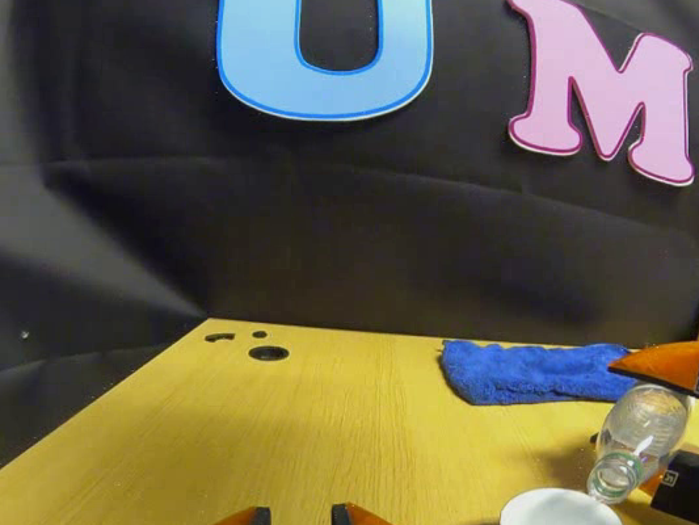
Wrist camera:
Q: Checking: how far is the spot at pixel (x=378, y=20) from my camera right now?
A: 19 inches
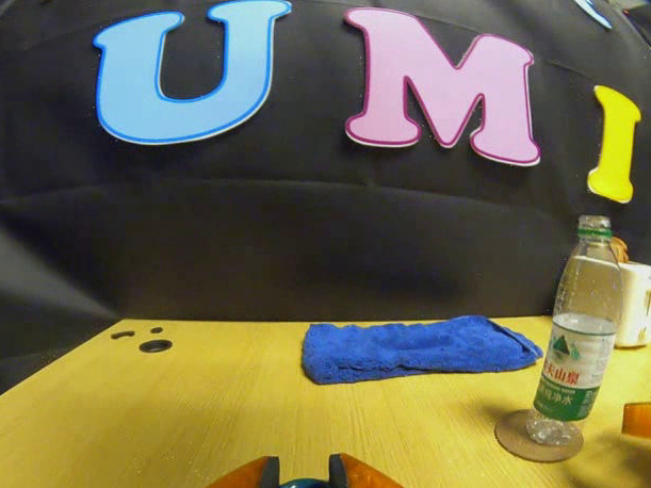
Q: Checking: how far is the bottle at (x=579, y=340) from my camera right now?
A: 8 inches
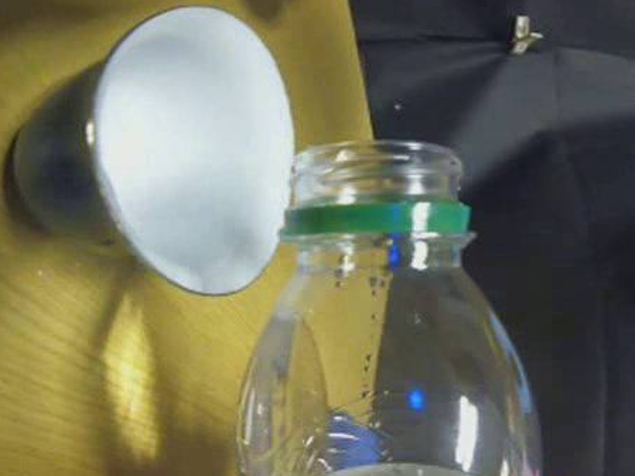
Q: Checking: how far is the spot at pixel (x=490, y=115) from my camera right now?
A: 23 inches
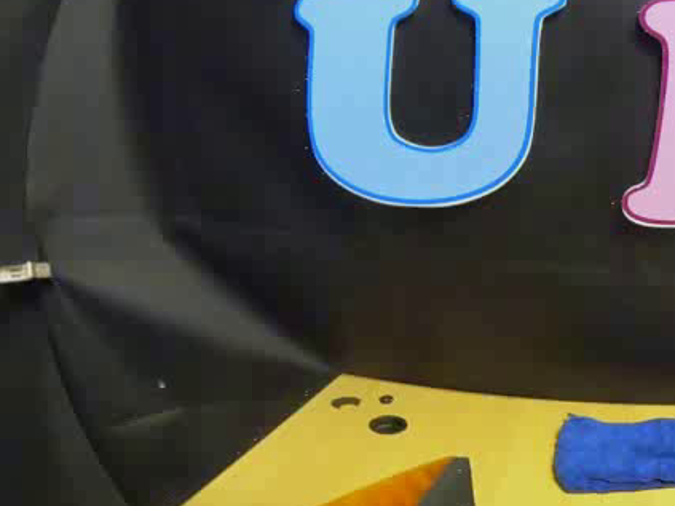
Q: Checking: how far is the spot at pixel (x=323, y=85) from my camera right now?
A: 25 inches
